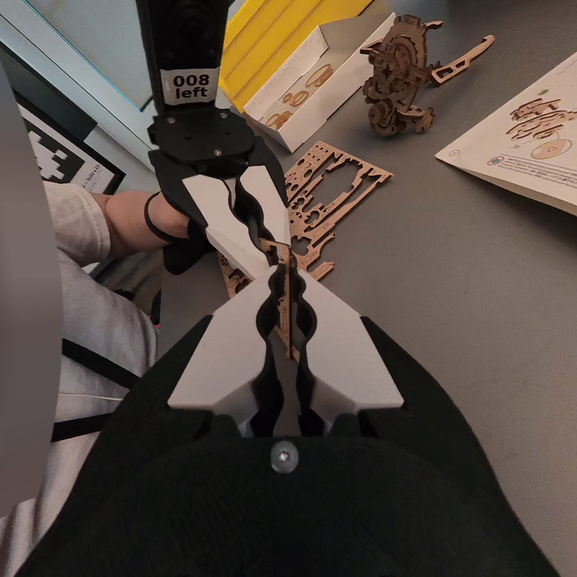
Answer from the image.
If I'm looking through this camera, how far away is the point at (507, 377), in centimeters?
11.0 centimeters.

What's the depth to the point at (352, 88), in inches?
11.4 inches.

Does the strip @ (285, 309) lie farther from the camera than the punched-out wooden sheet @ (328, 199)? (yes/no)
No.

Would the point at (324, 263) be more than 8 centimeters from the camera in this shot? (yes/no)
Yes.

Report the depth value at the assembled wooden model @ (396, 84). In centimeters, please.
18.7 centimeters.

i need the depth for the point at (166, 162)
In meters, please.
0.169 meters.

